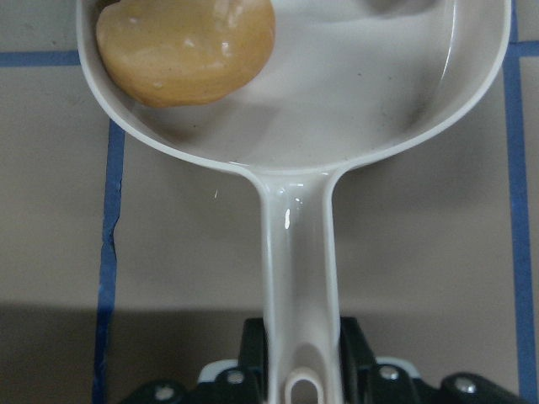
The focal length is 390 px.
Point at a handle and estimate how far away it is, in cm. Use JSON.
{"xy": [301, 320], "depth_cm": 14.5}
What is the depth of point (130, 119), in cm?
18.9
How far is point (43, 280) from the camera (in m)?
0.23
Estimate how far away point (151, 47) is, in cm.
18.6
